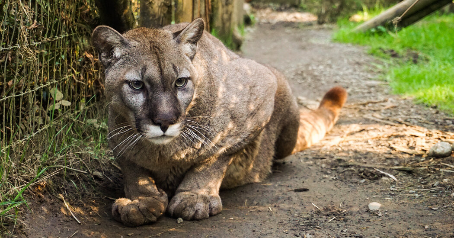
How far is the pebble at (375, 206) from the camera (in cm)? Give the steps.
Opposite edges: (367, 207), (381, 204)
True span ≈ 10.5 cm
Span in the image = √((381 - 367)² + (207 - 204)²) = 14 px
Focal length ≈ 450 px
Distance = focal length × true span / span in the image = 450 × 10.5 / 14 = 337.5 cm
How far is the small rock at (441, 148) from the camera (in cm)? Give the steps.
Opposite edges: (429, 150), (452, 150)
True span ≈ 21.1 cm
Span in the image = 452 - 429 = 23 px
Distance = focal length × true span / span in the image = 450 × 21.1 / 23 = 412.8 cm
